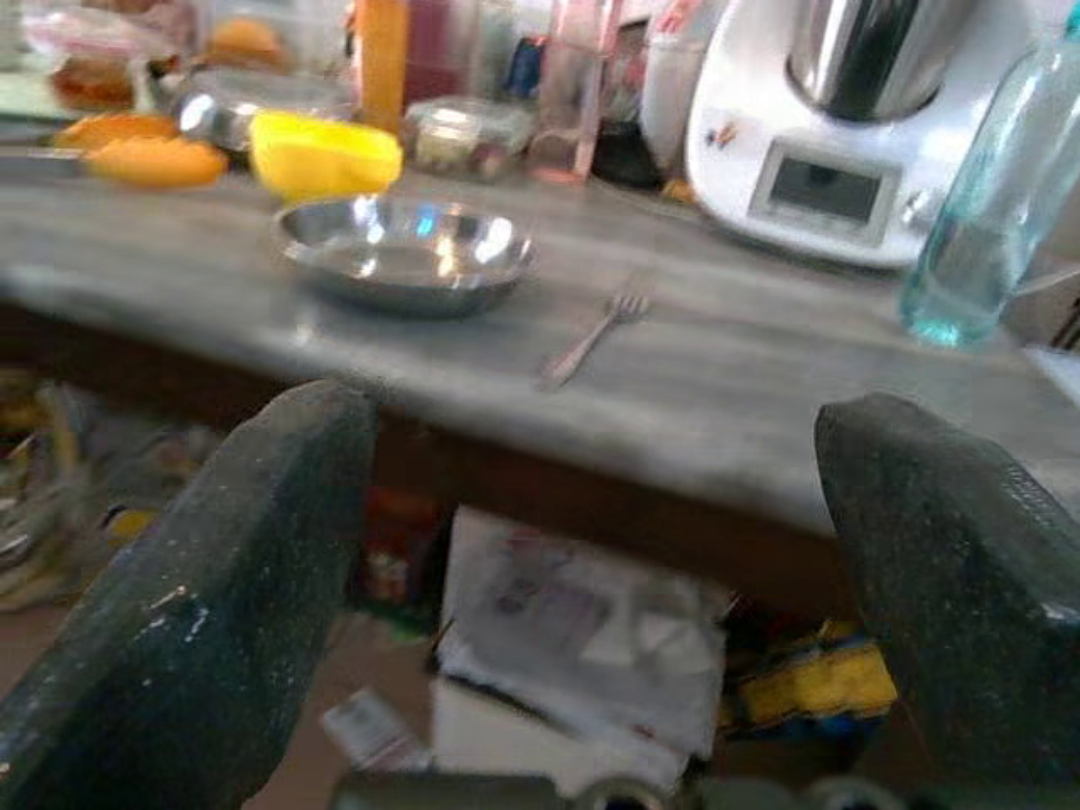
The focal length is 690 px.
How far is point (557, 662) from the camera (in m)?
0.758
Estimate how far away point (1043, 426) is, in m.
0.400
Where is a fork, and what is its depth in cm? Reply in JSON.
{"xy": [591, 338], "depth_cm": 39.2}
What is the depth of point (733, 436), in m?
0.321
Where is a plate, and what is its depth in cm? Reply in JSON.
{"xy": [404, 255], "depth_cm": 44.7}
